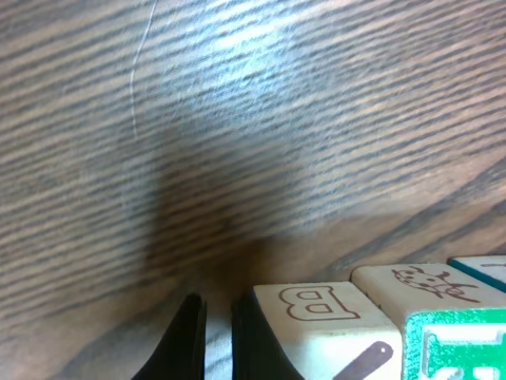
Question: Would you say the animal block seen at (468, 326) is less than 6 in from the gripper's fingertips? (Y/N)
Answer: Y

